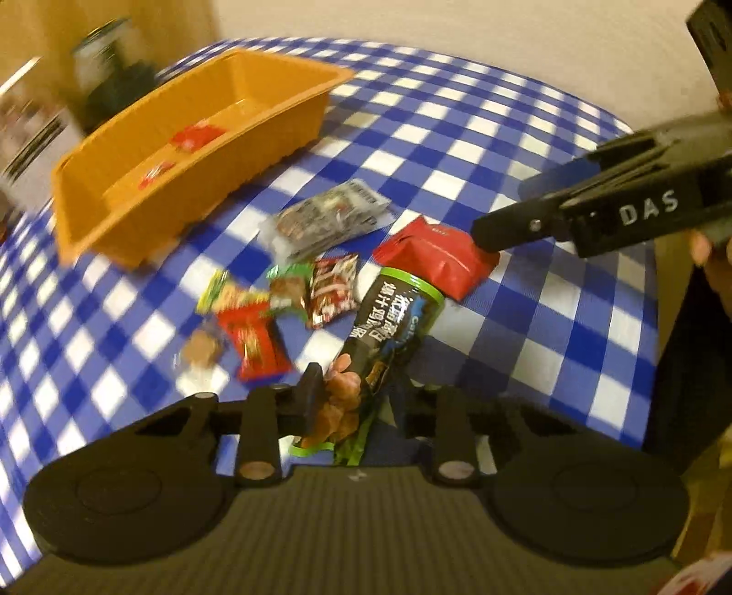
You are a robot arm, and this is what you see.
From the camera's viewpoint, the closer of the spot at pixel column 386, row 462 and the spot at pixel column 239, row 414 is the spot at pixel column 239, row 414.
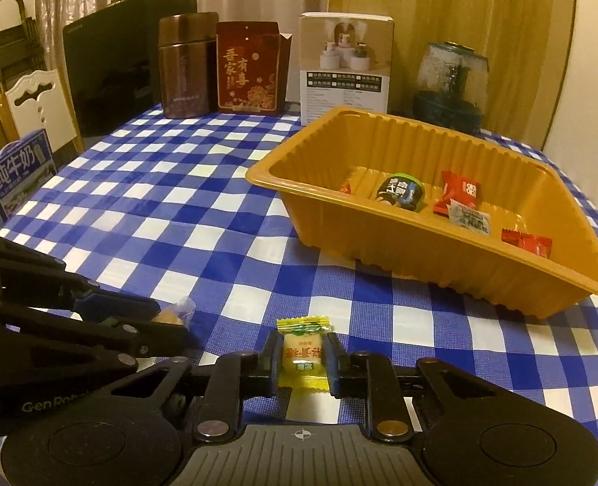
From the camera's viewpoint, the closer of the spot at pixel column 320, row 333 and the spot at pixel column 243, row 204 is the spot at pixel column 320, row 333.
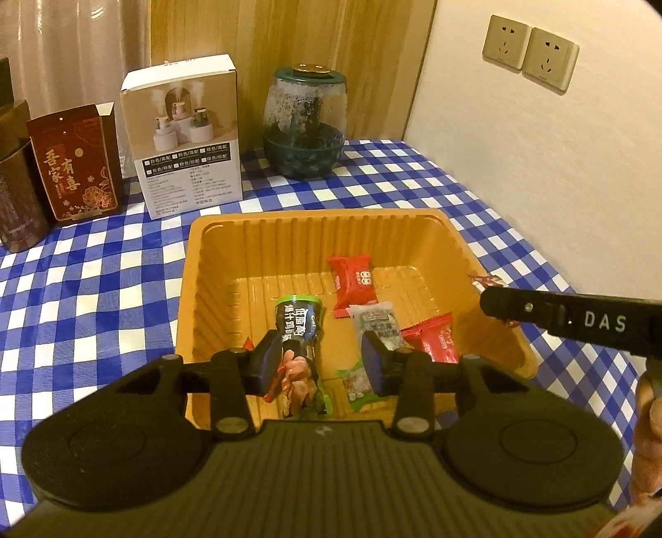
From the camera's viewpoint, the closer of the spot at pixel column 291, row 291 and the spot at pixel column 389, row 369 is the spot at pixel column 389, row 369.
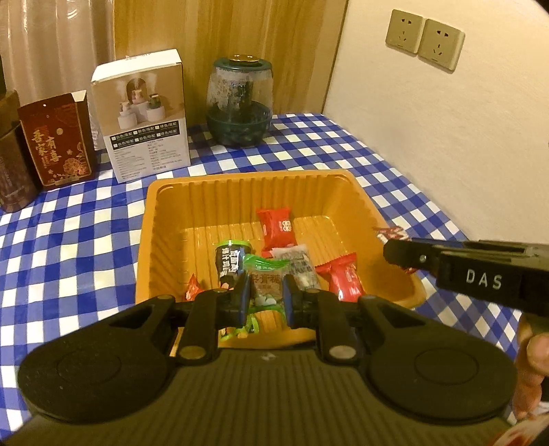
From the camera's viewpoint, the closer of the spot at pixel column 249, row 132 and the spot at pixel column 458, row 272 is the spot at pixel column 458, row 272.
